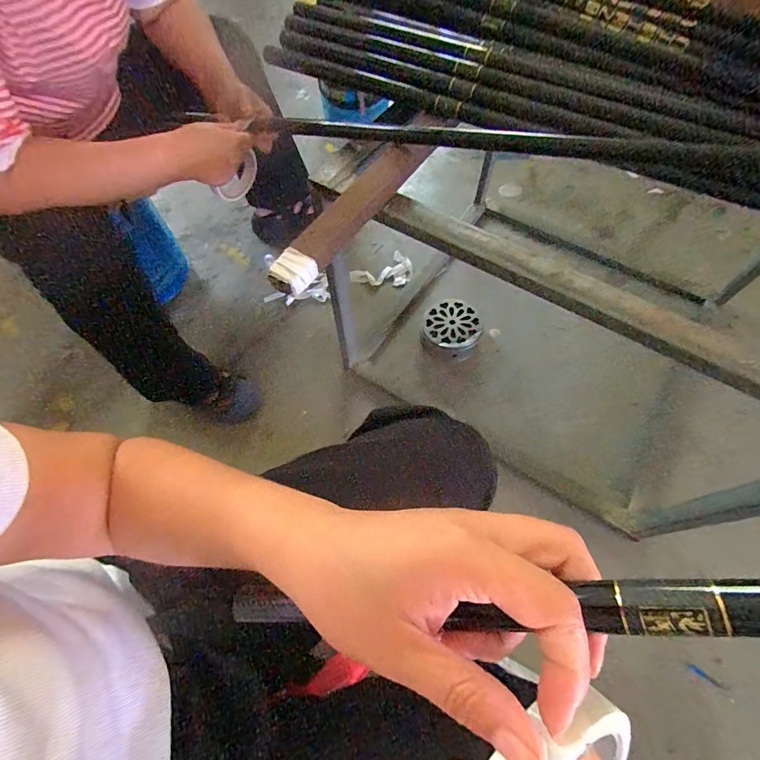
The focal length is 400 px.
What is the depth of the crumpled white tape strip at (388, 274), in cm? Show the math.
Edge pixels: (353, 282), (408, 257)
True span: about 16.1 cm
Span in pixels = sqrt((408 - 353)^2 + (282 - 257)^2) = 60 px
Distance = focal length * true span / span in pixels = 400 * 16.1 / 60 = 107.3 cm
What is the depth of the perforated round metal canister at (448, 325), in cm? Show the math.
Edge pixels: (421, 328), (482, 328)
True span: about 14.6 cm
Span in pixels = 482 - 421 = 61 px
Distance = focal length * true span / span in pixels = 400 * 14.6 / 61 = 95.7 cm
